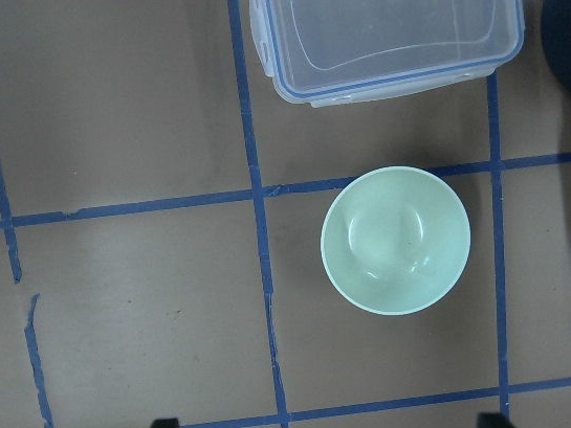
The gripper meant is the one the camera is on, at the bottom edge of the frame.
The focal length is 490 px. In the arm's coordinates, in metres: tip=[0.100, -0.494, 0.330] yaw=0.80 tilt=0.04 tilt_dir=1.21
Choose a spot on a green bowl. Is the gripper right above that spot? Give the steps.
Green bowl: at (395, 243)
Where the gripper would land: (291, 276)
Error right in the picture ≈ 0.106 m
Error up in the picture ≈ 0.032 m
Picture right, in the arm's axes = (cos(yaw), sin(yaw)) = (cos(0.80), sin(0.80)) = (0.697, 0.717)
Picture up, in the arm's axes = (-sin(yaw), cos(yaw)) = (-0.717, 0.697)
Move = error right × picture right + error up × picture up = 0.106 × (0.697, 0.717) + 0.032 × (-0.717, 0.697) = (0.051, 0.098) m
Goal = tip + move = (0.100, -0.494) + (0.051, 0.098) = (0.151, -0.396) m
Length of the move = √(0.051² + 0.098²) = 0.110 m
Lined up (within 0.02 m)? 0.110 ≥ 0.02, so no
